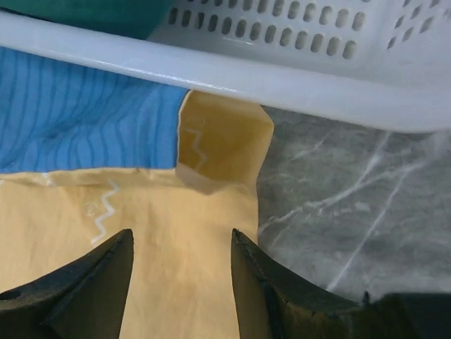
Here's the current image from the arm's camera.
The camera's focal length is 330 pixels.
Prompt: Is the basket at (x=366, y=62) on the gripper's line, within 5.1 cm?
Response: no

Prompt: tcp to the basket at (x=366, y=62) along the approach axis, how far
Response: About 10.3 cm.

